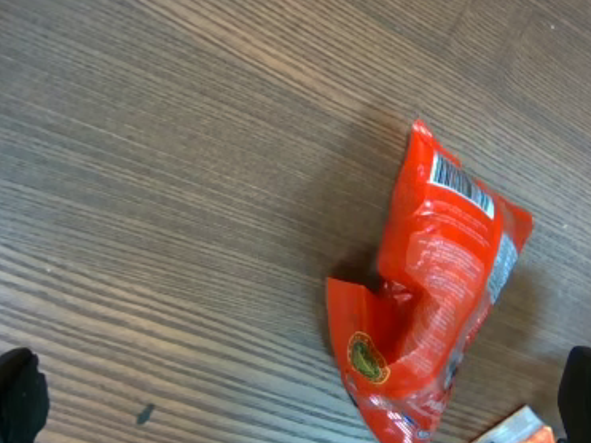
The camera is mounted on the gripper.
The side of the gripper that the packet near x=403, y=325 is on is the right.
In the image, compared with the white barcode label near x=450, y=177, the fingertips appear lower.
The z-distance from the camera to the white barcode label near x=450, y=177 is 0.251 m.
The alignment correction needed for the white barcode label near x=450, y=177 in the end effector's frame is 0.071 m to the right and 0.031 m down.
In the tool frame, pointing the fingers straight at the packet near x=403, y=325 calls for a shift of 0.049 m to the right and 0.097 m down.
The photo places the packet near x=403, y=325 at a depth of 0.253 m.
